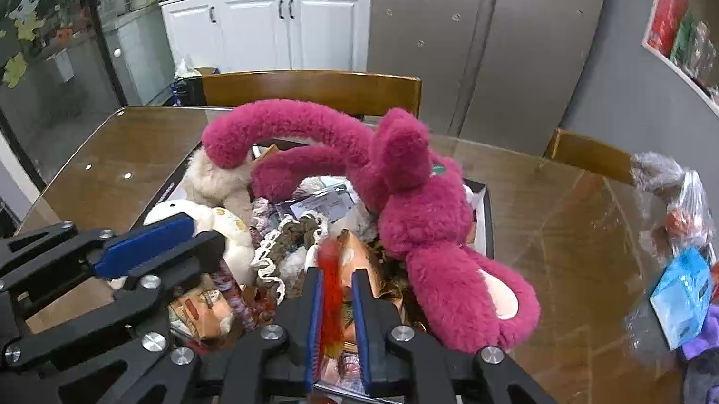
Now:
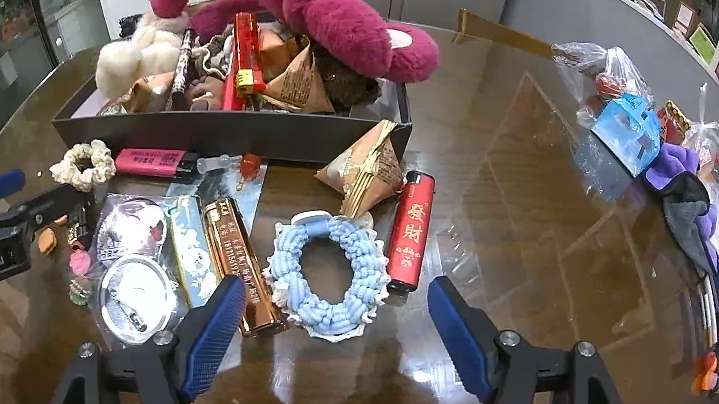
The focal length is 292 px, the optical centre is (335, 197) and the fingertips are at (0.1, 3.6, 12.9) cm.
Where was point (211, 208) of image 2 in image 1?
out of view
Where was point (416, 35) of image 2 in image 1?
[521, 294]
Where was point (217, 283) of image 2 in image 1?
out of view
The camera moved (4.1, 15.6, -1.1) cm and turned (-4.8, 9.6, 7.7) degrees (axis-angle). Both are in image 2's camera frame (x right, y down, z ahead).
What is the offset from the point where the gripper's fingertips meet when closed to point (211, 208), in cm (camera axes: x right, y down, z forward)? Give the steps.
Same point in image 1: out of view, so can't triangulate
Depth by eye ≈ 16.0 cm
Right of the camera ≈ -7.2 cm
Down from the camera ≈ 0.7 cm
Offset = (right, down, depth) − fingertips = (-7.2, 0.7, 16.0) − (0.1, 3.6, 12.9) = (-7.3, -2.9, 3.1) cm
Between the fingers? no
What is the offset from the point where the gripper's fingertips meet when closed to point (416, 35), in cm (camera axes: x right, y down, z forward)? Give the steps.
Same point in image 1: (521, 294)
Lens distortion: too large to triangulate
Depth by eye ≈ 18.3 cm
Right of the camera ≈ 5.9 cm
Down from the camera ≈ -11.8 cm
Offset = (right, down, depth) − fingertips = (5.9, -11.8, 18.3) − (0.1, 3.6, 12.9) = (5.8, -15.4, 5.4) cm
Between the fingers? no
